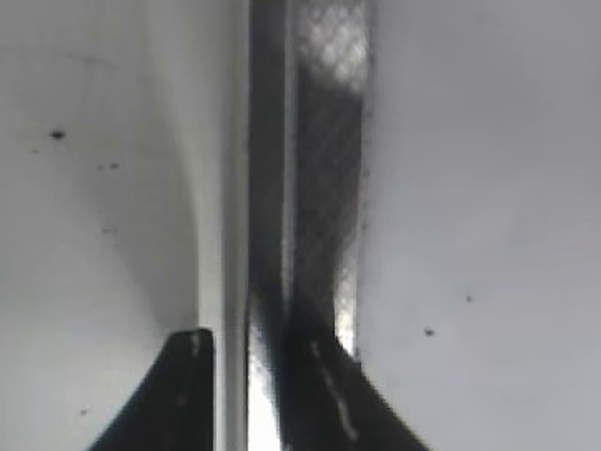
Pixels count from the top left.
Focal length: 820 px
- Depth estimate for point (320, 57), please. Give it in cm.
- 10.4cm
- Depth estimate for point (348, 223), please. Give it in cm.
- 11.6cm
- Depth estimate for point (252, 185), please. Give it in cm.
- 11.0cm
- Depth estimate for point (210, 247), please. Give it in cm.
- 11.4cm
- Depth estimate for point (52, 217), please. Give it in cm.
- 11.1cm
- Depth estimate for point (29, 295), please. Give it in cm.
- 11.6cm
